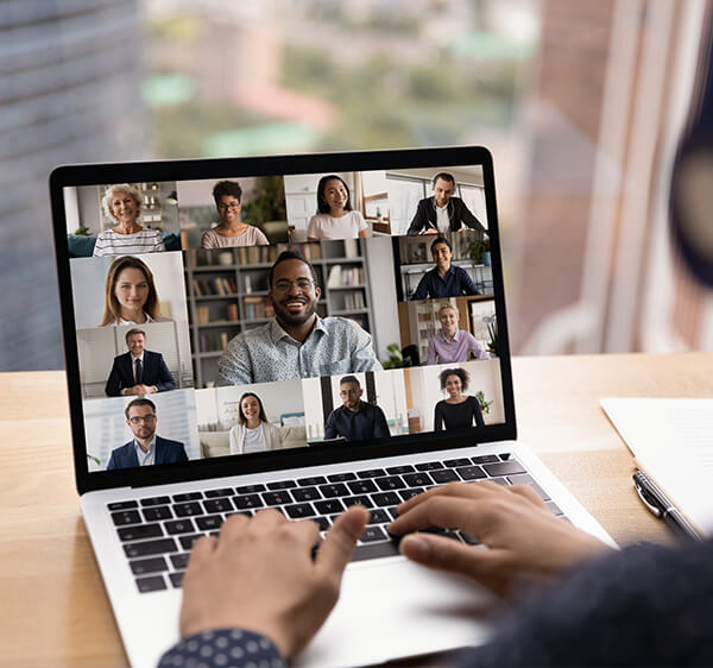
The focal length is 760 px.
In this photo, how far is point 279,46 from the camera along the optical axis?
198cm

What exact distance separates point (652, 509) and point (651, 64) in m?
1.97

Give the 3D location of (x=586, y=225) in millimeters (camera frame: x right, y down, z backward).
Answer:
(755, -357, -2496)

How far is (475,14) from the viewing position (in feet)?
6.97

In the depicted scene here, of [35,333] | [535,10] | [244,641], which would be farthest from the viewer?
[535,10]

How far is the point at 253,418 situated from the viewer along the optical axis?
2.24 ft

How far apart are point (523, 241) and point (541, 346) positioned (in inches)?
15.6

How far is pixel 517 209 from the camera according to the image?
243 centimetres

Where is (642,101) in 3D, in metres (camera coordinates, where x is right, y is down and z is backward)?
(0.87, -0.70, -2.30)

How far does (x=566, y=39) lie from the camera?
7.40 feet

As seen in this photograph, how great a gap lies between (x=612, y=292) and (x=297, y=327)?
2.07 m

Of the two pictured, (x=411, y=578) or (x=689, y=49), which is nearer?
(x=411, y=578)

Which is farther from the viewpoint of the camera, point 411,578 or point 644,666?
point 411,578

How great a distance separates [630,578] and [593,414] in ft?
2.14

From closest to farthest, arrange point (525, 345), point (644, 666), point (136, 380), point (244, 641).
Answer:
point (644, 666)
point (244, 641)
point (136, 380)
point (525, 345)

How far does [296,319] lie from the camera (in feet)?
2.29

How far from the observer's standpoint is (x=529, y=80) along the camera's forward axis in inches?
89.1

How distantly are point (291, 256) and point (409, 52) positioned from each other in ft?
5.23

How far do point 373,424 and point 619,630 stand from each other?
49 cm

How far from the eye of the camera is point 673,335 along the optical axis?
2447mm

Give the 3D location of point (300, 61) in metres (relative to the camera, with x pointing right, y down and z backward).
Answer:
(-0.15, -0.73, -2.03)

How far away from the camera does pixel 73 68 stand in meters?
1.37

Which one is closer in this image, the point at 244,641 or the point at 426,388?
the point at 244,641
